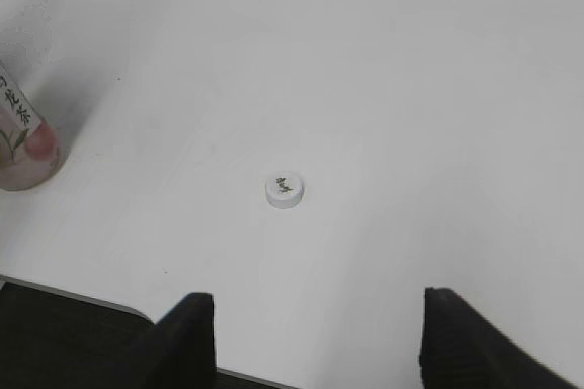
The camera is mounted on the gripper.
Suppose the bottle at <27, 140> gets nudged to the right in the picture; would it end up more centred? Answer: yes
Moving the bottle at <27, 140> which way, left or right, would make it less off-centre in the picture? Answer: right
